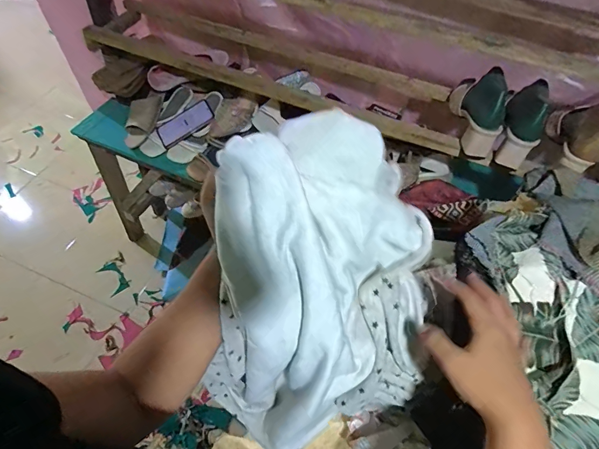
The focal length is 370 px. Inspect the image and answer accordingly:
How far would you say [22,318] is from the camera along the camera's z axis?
1373mm

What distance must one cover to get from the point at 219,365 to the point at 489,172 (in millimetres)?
972

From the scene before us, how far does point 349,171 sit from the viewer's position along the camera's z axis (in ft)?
0.849

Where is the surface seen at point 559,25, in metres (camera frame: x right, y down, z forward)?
(0.577, -0.441, 0.856)

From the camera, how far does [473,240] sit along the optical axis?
46.6cm

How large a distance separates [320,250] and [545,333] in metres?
0.334

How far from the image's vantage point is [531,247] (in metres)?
0.502

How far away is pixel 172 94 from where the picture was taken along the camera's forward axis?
3.507 feet

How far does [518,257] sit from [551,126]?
0.469m

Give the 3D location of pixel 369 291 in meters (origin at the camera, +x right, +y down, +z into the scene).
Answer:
(0.067, 0.065, 0.359)

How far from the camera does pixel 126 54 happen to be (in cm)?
104.0

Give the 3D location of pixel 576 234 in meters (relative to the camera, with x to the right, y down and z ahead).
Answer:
(0.368, 0.014, 0.504)

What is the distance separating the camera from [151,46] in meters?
1.069

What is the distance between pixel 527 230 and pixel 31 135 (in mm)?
2361

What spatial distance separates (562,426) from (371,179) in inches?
13.50

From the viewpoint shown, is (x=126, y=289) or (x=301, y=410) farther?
(x=126, y=289)

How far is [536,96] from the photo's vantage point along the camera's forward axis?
69.5cm

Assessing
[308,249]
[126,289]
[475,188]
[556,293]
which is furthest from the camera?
[126,289]

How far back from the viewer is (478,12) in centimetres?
88.2

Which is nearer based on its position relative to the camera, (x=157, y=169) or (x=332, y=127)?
(x=332, y=127)

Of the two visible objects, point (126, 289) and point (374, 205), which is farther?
point (126, 289)

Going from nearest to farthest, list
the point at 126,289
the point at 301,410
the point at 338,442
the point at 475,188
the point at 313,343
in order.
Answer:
the point at 313,343 < the point at 301,410 < the point at 338,442 < the point at 475,188 < the point at 126,289

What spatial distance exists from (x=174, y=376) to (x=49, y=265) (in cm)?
168.4
